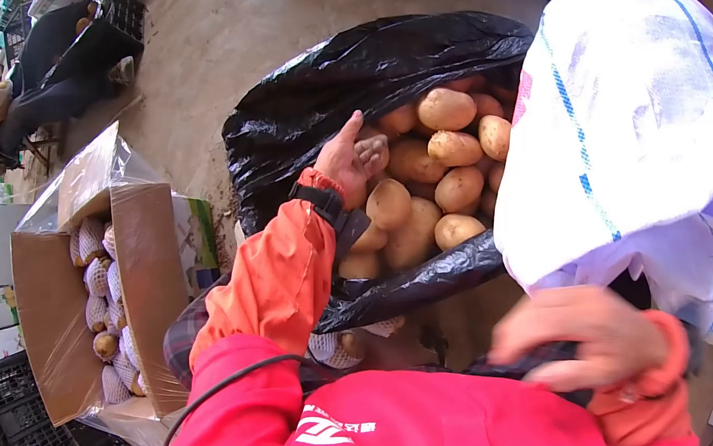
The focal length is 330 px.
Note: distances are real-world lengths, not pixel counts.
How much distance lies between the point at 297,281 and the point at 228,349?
0.10 m

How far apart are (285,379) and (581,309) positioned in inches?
8.28

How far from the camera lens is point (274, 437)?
16.6 cm

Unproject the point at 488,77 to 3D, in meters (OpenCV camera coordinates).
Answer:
(0.219, -0.261, 0.497)

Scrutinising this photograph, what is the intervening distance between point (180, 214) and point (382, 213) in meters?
0.53

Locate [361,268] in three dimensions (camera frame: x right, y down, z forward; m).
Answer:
(0.009, 0.076, 0.542)

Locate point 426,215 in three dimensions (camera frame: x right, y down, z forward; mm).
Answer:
(110, -12, 511)

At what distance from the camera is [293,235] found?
1.059 ft

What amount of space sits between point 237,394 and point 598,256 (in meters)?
0.35

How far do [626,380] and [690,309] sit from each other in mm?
101

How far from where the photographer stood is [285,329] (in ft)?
0.92

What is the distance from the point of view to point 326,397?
9.74 inches

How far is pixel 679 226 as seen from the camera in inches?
8.13

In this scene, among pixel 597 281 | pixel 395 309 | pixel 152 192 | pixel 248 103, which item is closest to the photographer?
pixel 597 281

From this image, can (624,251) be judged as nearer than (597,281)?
Yes

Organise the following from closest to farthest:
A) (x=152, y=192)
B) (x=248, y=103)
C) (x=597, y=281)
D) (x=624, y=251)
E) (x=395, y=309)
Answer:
(x=624, y=251)
(x=597, y=281)
(x=395, y=309)
(x=248, y=103)
(x=152, y=192)

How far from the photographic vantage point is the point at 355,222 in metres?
0.41

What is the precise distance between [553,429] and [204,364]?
0.28m

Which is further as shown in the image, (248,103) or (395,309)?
(248,103)

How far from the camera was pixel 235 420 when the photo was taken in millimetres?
171

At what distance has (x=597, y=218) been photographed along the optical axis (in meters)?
0.20

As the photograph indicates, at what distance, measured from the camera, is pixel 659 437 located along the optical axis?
138 mm
